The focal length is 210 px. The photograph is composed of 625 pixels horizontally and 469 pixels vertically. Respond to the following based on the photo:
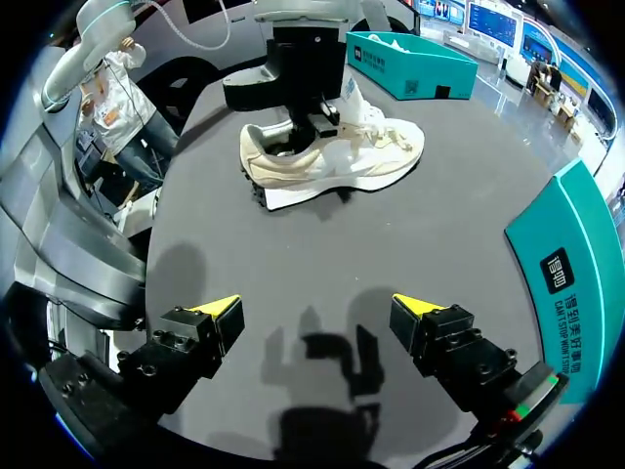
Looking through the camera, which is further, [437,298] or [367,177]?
[367,177]

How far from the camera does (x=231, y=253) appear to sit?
0.280 metres

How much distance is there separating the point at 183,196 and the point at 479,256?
1.736 feet

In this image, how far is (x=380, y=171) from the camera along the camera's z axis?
0.922ft

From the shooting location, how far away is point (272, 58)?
0.475ft

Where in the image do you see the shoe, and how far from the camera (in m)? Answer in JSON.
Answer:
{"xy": [332, 157], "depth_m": 0.250}

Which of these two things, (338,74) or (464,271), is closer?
(338,74)

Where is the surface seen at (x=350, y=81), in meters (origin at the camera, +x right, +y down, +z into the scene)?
(0.041, -0.175, 0.208)

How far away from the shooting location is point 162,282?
267 millimetres

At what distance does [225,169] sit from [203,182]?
0.169ft

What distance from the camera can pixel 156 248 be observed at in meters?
0.302

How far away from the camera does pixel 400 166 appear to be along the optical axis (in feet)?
0.935

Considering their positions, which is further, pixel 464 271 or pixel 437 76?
pixel 437 76

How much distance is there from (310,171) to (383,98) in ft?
1.203

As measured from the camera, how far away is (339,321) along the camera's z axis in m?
0.219

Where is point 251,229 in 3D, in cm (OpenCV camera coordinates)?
(-9.6, 0.6, 29.6)

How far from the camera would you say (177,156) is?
0.438 metres

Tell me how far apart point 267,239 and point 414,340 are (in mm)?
237
